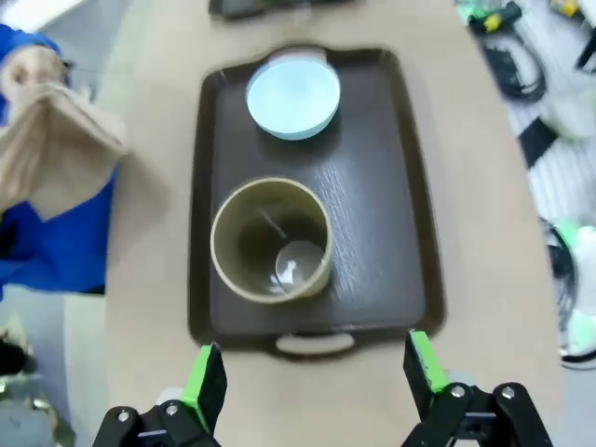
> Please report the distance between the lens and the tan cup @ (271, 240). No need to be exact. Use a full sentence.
The camera is separated from the tan cup @ (271, 240) by 35 centimetres.
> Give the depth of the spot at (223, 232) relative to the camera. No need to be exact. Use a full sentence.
By my estimate, the spot at (223, 232) is 25 centimetres from the camera.
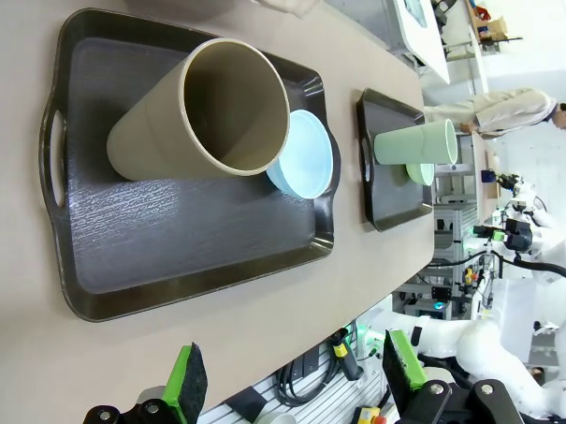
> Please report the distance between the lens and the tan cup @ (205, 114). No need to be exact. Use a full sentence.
The camera is separated from the tan cup @ (205, 114) by 28 centimetres.
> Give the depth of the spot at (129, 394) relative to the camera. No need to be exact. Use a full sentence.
By my estimate, the spot at (129, 394) is 29 centimetres from the camera.
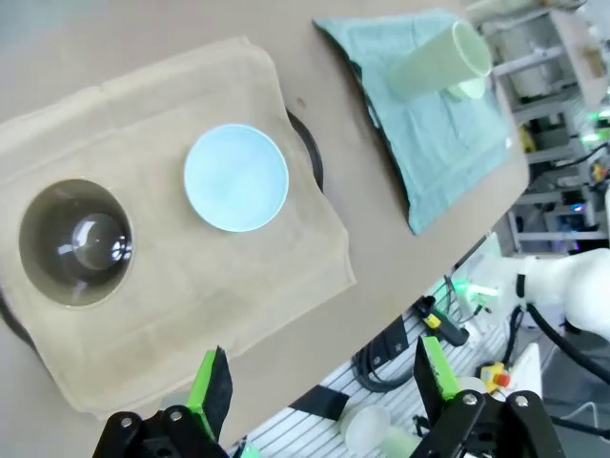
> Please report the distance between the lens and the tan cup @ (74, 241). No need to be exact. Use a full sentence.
The camera is separated from the tan cup @ (74, 241) by 30 centimetres.
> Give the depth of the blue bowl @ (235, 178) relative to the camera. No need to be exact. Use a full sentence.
By my estimate, the blue bowl @ (235, 178) is 36 centimetres from the camera.
